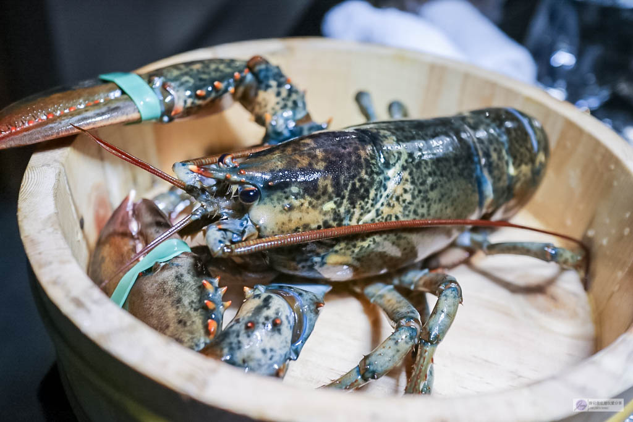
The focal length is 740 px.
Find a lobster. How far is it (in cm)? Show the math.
Location: (371, 215)
Edges: (116, 272), (569, 238)
Apparent size = sqrt((569 - 116)**2 + (272 - 238)**2) = 454 px
True size ~ 26.4 cm
Distance = focal length * true size / apparent size = 740 * 26.4 / 454 = 43.0 cm
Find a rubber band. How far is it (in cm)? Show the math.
Location: (148, 263)
Edges: (110, 298), (180, 239)
Apparent size = sqrt((180 - 110)**2 + (298 - 239)**2) = 92 px
True size ~ 5.1 cm
Distance = focal length * true size / apparent size = 740 * 5.1 / 92 = 41.0 cm
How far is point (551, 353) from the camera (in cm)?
45.2
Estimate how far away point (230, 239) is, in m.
0.40
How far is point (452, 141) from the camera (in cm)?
47.1
